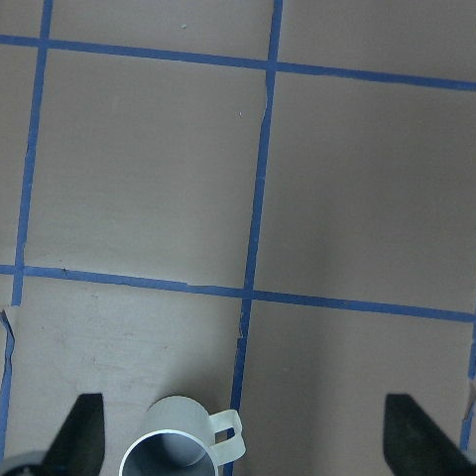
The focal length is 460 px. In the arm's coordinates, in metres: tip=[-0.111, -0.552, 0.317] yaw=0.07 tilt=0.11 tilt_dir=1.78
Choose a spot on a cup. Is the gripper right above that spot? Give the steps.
Cup: pixel (175, 445)
Spot straight below the gripper: (222, 296)
Error right in the picture: about -0.051 m
Error up in the picture: about -0.155 m
Picture right, in the arm's axes = (cos(yaw), sin(yaw)) = (cos(0.07), sin(0.07)) = (0.998, 0.070)
Picture up, in the arm's axes = (-sin(yaw), cos(yaw)) = (-0.070, 0.998)
Move = error right * picture right + error up * picture up = -0.051 * (0.998, 0.070) + (-0.155) * (-0.070, 0.998) = (-0.040, -0.158) m
Goal = tip + move = (-0.111, -0.552) + (-0.040, -0.158) = (-0.151, -0.710) m
Length of the move = sqrt((-0.040)^2 + (-0.158)^2) = 0.163 m
Lined up (within 0.02 m)? 0.163 >= 0.02, so no
